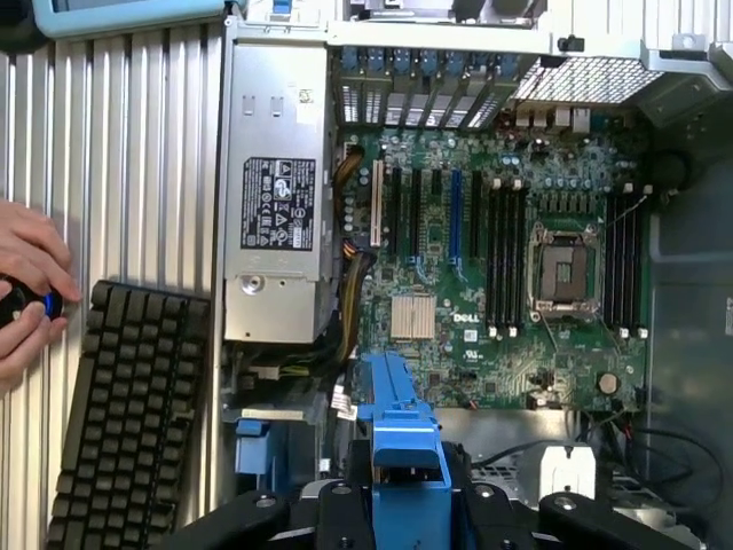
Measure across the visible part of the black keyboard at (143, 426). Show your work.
Physical size ≈ 12.2 cm
Opposite edges: (71, 414), (188, 435)
Apparent size = √((188 − 71)² + (435 − 414)²) = 119 px
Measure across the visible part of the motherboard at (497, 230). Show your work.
Physical size ≈ 29.3 cm
Opposite edges: (497, 124), (497, 407)
Apparent size = 407 − 124 = 283 px
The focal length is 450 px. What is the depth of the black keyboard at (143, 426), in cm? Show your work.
Distance from the camera = focal length × physical size / apparent size = 450 × 12.2 / 119 = 46.1 cm
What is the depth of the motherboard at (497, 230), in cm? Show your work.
Distance from the camera = focal length × physical size / apparent size = 450 × 29.3 / 283 = 46.6 cm
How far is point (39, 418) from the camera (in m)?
0.483
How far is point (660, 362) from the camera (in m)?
0.453
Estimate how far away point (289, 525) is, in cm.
9.3
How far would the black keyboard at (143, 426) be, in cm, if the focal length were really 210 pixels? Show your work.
Distance from the camera = focal length × physical size / apparent size = 210 × 12.2 / 119 = 21.5 cm
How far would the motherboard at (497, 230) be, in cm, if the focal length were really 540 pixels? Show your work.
Distance from the camera = focal length × physical size / apparent size = 540 × 29.3 / 283 = 55.9 cm
